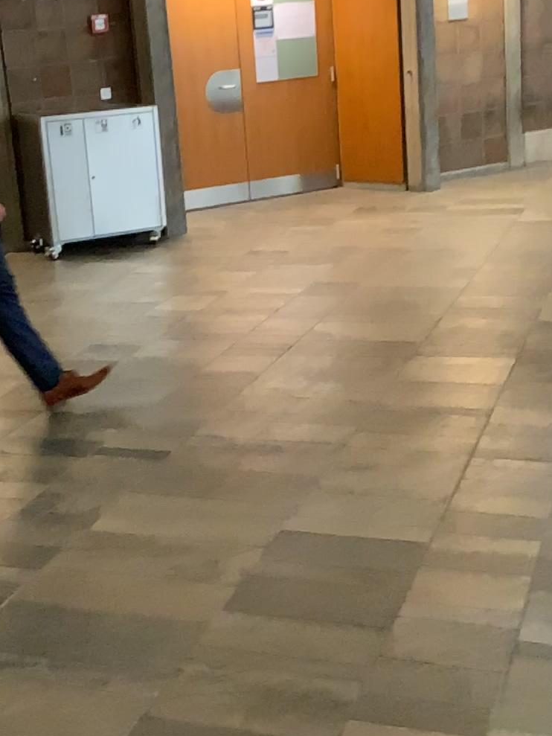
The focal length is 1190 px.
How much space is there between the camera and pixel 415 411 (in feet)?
14.8

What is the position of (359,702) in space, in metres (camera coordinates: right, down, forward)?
(0.19, 0.75, 2.71)

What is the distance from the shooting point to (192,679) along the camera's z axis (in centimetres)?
284

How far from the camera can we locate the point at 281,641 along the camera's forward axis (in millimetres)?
2986

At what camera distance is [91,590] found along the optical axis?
10.8 ft

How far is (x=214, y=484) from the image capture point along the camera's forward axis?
3.99 meters

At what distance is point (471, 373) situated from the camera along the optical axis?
491 centimetres

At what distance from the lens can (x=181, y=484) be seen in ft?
13.1

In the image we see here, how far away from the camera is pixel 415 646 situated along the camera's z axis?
2920 millimetres

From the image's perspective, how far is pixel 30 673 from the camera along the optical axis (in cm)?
289
